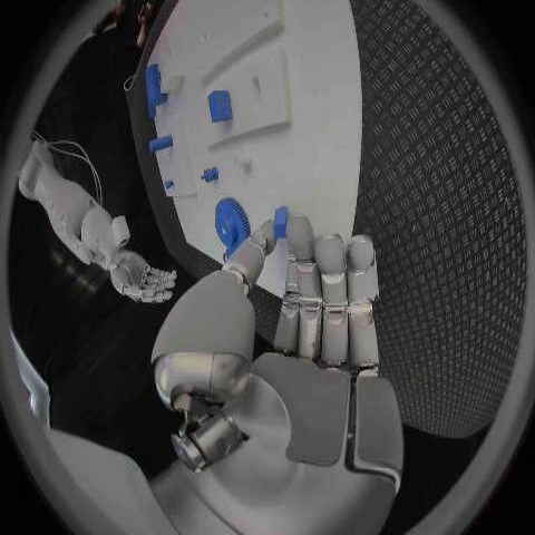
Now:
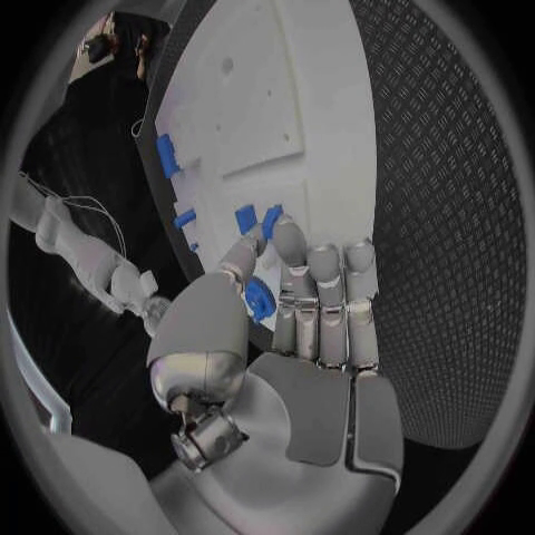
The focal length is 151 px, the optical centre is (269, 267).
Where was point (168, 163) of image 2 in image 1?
[153, 92]
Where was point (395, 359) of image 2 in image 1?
[400, 297]
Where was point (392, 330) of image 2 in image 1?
[399, 243]
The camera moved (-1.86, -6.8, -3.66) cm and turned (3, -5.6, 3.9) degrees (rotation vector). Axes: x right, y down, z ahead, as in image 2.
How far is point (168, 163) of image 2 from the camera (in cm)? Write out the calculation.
In image 1: (153, 92)
Lens distortion: too large to triangulate
Depth by eye ≈ 19.8 cm
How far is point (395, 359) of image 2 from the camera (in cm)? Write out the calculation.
In image 1: (400, 297)
Lens distortion: too large to triangulate
Depth by eye ≈ 12.7 cm
